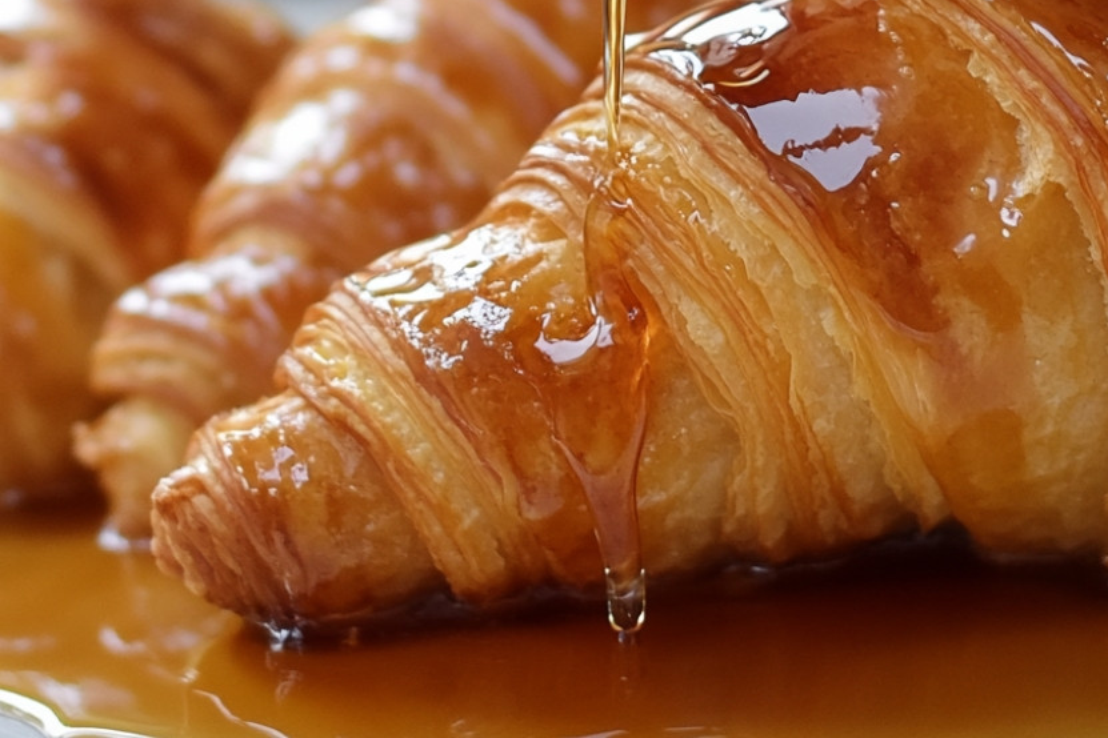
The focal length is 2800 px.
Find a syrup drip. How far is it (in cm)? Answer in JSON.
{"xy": [586, 397], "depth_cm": 26.6}
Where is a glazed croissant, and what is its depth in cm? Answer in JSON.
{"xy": [394, 141], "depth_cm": 33.2}
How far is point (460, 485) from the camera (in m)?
0.268
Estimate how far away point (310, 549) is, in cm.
26.7
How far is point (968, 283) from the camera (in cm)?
26.3
